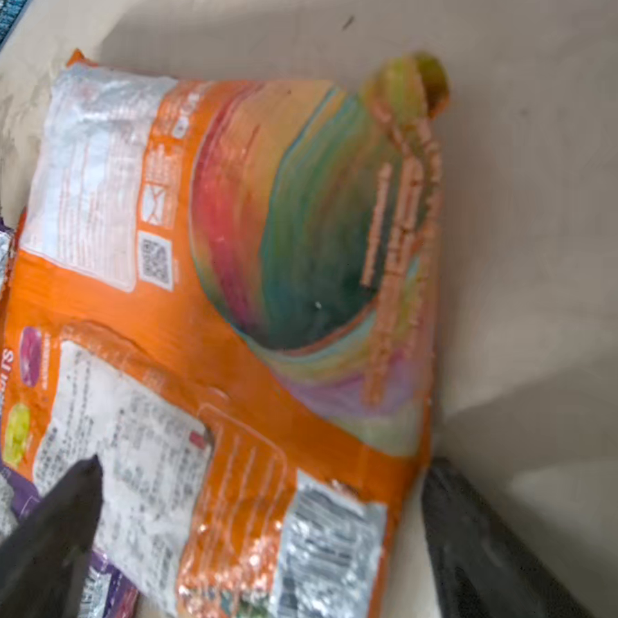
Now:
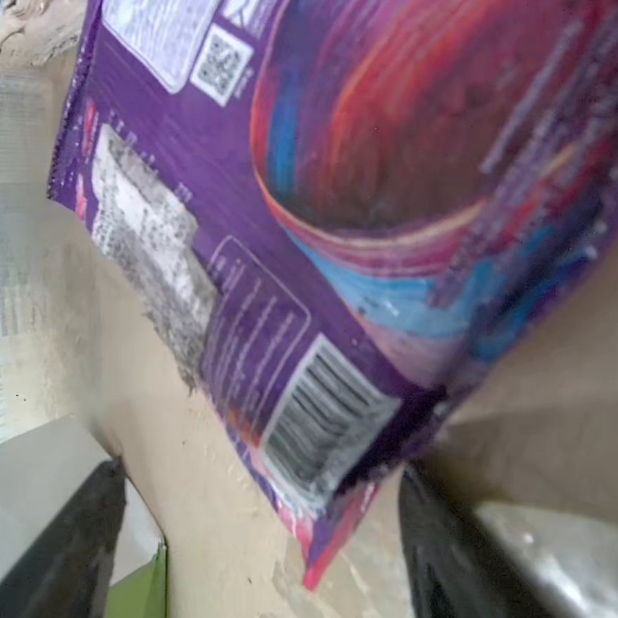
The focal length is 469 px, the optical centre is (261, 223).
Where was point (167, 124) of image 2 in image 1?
out of view
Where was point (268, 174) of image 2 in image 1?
moved
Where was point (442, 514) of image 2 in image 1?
on the gripper
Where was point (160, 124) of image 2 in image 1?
out of view
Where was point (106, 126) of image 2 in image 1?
out of view
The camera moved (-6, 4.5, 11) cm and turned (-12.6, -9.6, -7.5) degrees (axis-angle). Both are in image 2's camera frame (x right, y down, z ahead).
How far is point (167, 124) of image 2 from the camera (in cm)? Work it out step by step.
Match in image 1: out of view, so can't triangulate
Estimated depth ≈ 10.7 cm
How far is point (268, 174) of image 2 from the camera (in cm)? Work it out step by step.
Match in image 1: it moved, so can't triangulate
Estimated depth ≈ 8.7 cm
